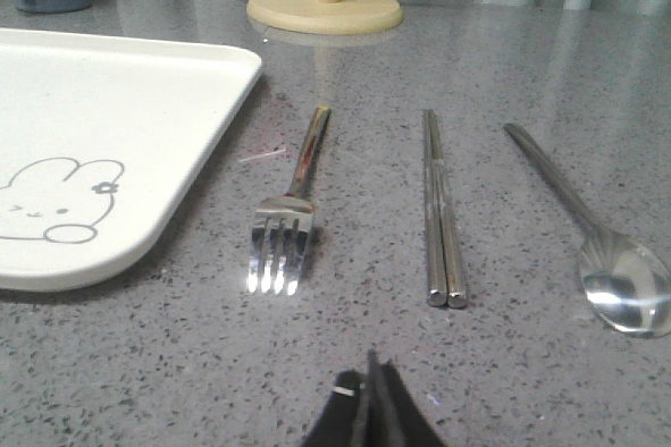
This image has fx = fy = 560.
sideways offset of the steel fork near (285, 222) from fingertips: Left by 3.3 cm.
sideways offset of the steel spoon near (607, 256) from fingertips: Right by 10.1 cm.
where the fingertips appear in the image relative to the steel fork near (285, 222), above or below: Below.
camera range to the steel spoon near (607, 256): 23.7 cm.
